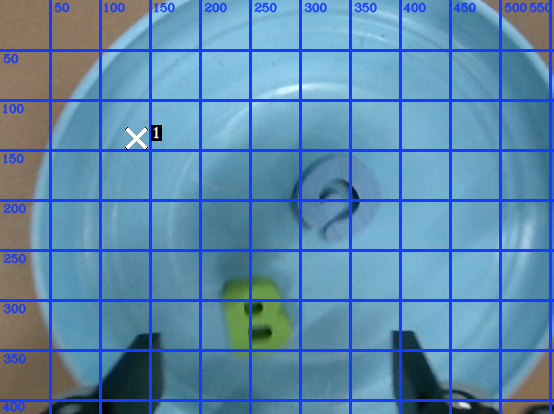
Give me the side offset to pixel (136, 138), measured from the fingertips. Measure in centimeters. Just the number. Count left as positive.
5.0

